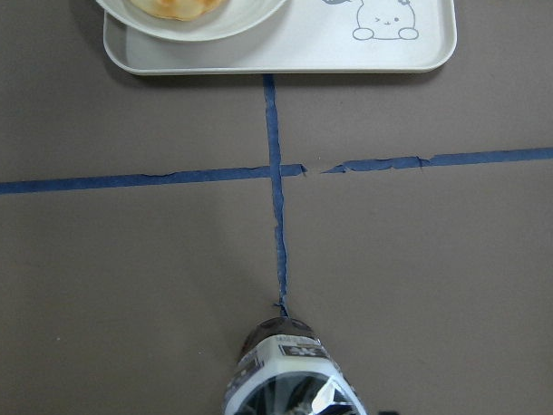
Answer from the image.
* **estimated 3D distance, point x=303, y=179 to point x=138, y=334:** 0.186 m.
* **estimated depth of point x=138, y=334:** 0.338 m.
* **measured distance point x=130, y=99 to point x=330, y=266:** 0.226 m.
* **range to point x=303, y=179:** 0.360 m.
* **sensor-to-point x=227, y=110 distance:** 0.368 m.
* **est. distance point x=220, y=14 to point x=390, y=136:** 0.184 m.
